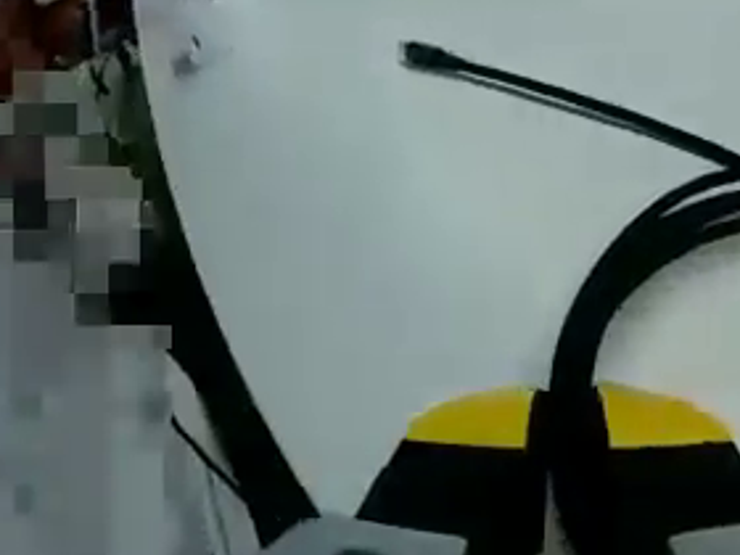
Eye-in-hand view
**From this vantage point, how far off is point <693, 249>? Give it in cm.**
roughly 14.6 cm

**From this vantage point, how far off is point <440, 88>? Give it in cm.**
roughly 23.7 cm

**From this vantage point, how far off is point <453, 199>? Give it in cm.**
roughly 19.1 cm

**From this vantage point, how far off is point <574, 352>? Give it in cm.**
roughly 13.2 cm

